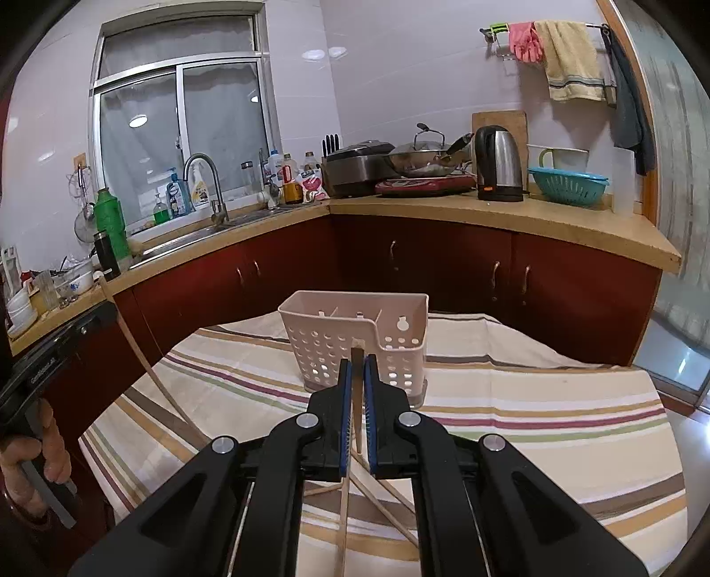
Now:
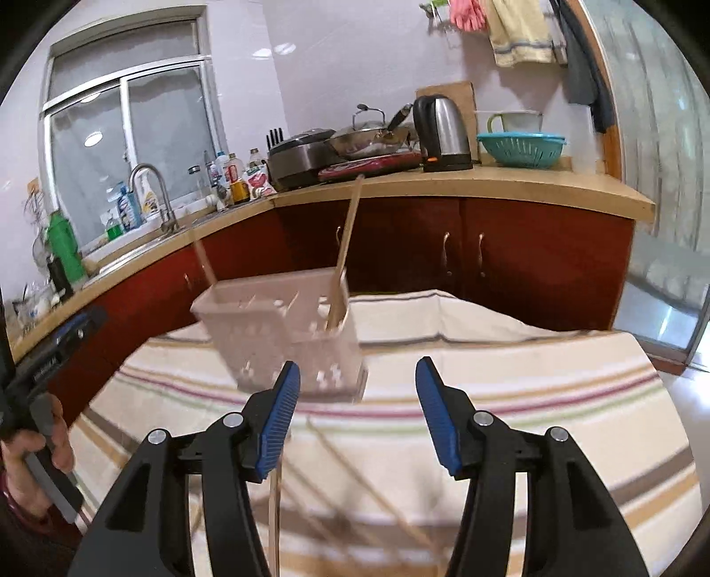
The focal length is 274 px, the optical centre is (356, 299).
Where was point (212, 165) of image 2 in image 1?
[266, 164]
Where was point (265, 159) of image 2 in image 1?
[320, 163]
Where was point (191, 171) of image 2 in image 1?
[244, 166]
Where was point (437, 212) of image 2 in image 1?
[490, 241]
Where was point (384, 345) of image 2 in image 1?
[439, 360]
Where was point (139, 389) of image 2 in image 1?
[193, 377]
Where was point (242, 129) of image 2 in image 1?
[297, 131]
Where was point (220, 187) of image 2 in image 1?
[273, 186]
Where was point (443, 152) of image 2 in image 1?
[498, 183]
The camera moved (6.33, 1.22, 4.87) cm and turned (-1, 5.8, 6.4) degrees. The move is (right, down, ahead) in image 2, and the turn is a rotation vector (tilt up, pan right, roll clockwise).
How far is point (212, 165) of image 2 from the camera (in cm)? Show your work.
In image 1: (266, 164)
Lens distortion: too large to triangulate
Depth ≈ 114.0 cm
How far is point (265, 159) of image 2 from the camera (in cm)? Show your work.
In image 1: (320, 163)
Lens distortion: too large to triangulate
Depth ≈ 121.7 cm
